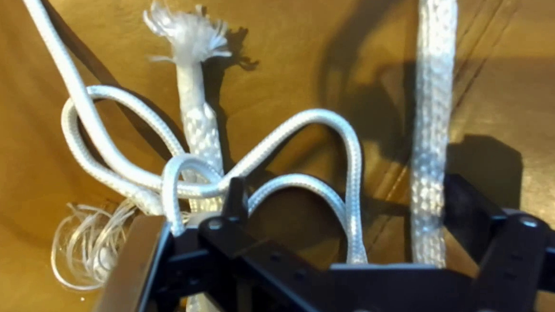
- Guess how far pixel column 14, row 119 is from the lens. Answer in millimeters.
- around 189 mm
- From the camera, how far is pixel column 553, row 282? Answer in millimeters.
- around 114 mm
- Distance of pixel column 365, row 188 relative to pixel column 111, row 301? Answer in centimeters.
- around 11.1 cm
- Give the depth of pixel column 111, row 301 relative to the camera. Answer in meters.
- around 0.083 m
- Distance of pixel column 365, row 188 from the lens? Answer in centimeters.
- around 15.9 cm
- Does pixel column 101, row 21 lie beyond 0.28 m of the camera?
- no
